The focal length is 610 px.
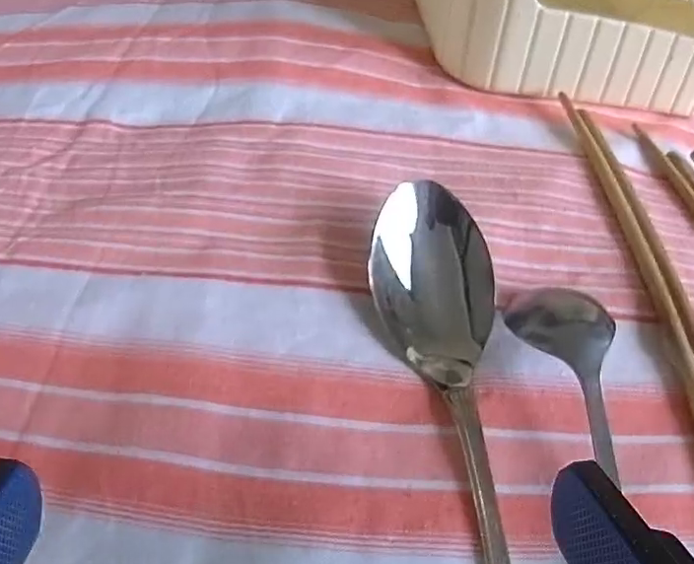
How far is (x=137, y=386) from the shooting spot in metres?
0.169

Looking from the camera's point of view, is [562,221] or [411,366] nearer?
[411,366]

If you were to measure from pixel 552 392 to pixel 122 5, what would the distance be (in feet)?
0.985

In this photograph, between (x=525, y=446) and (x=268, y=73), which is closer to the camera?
(x=525, y=446)

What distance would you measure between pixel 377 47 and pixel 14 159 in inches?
7.13

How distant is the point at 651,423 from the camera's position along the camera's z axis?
174 mm

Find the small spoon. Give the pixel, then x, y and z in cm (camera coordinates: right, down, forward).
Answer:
(569, 329), at (7.1, 1.5, 18.5)

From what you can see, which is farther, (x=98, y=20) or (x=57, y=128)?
(x=98, y=20)

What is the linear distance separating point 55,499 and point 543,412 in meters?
0.143

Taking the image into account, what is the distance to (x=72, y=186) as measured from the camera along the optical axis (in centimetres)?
21.7

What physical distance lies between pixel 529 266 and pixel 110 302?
143mm

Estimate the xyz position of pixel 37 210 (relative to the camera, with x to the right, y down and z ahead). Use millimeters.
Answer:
(-116, -28, 208)

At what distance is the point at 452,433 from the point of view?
16.9cm

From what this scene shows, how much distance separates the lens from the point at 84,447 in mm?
155

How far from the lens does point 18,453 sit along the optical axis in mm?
151

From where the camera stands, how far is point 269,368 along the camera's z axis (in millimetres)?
177

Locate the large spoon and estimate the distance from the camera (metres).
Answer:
(446, 319), 0.182 metres

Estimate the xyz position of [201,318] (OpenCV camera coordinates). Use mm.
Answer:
(-45, 11, 185)

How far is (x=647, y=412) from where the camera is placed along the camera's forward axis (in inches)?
6.94
